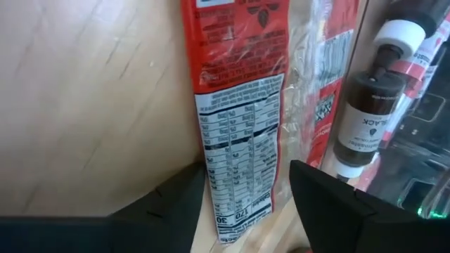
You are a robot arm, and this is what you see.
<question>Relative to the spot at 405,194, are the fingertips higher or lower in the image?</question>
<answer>Higher.</answer>
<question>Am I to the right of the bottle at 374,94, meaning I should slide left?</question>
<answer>No.</answer>
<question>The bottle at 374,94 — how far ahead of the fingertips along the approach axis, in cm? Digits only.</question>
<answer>6.5</answer>
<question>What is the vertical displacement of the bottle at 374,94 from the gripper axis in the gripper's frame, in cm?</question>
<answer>up by 2.3</answer>
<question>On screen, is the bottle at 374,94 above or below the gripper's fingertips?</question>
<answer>Above.</answer>
